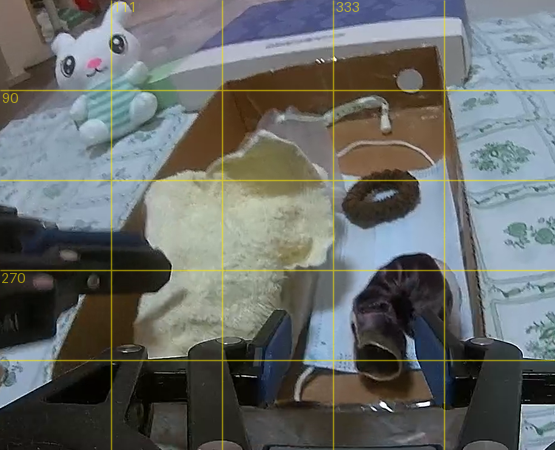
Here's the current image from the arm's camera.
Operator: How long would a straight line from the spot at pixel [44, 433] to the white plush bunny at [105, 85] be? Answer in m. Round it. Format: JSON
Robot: {"result_m": 0.57}
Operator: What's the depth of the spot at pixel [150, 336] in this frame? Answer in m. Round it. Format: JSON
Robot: {"result_m": 0.23}
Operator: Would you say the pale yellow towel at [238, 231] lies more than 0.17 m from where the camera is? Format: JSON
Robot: {"result": true}
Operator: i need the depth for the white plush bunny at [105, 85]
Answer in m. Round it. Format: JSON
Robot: {"result_m": 0.55}
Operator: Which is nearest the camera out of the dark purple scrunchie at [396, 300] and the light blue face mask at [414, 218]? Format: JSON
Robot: {"result": "dark purple scrunchie"}
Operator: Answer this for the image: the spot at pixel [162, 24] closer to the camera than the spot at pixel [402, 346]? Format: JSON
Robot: {"result": false}
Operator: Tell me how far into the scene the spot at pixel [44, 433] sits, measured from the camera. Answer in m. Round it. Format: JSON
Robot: {"result_m": 0.06}
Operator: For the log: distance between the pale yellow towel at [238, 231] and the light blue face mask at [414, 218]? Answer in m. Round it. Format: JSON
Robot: {"result_m": 0.13}
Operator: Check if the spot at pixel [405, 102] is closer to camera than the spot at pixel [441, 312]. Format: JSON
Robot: {"result": false}
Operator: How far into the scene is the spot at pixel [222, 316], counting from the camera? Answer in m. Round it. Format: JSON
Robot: {"result_m": 0.22}
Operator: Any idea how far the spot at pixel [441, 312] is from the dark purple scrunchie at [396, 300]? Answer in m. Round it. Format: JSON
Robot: {"result_m": 0.02}
